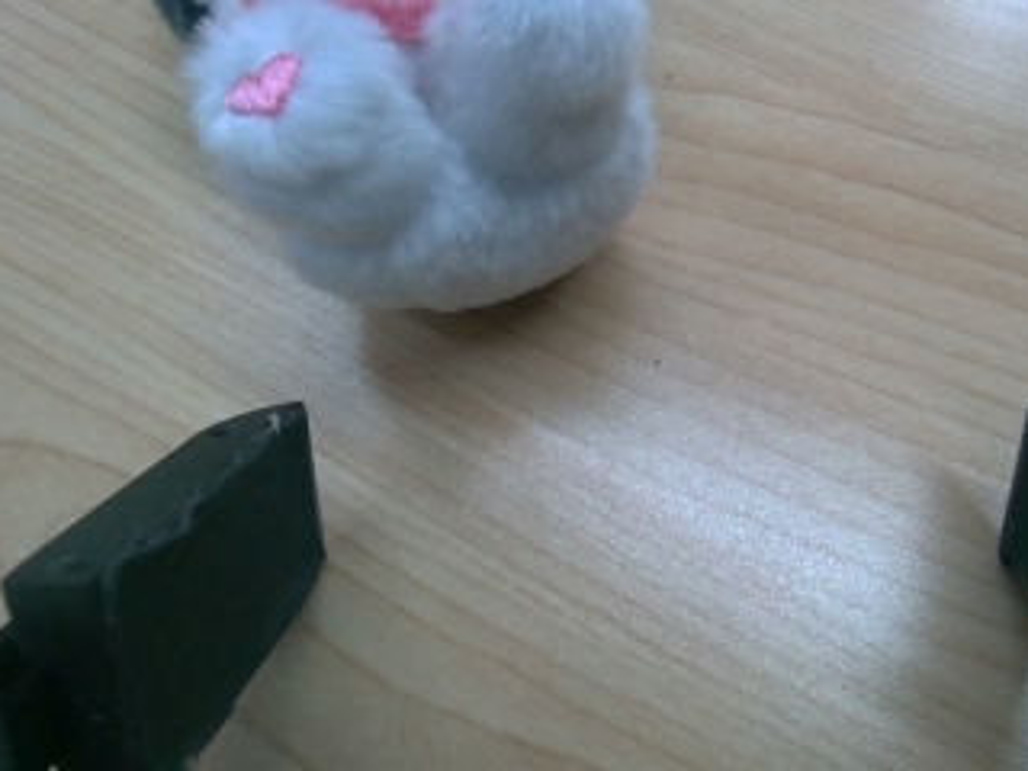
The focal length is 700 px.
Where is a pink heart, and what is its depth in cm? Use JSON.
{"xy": [258, 94], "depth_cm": 6.9}
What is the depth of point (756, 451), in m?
0.105
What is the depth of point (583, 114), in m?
0.078
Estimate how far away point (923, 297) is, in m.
0.115
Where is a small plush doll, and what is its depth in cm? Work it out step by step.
Position in the image: (425, 130)
Endpoints: (210, 155), (653, 155)
Apparent span = 653 − 210 = 443 px
Actual span ≈ 5.3 cm
Distance from the camera = focal length × actual span / apparent span = 700 × 5.3 / 443 = 8.4 cm
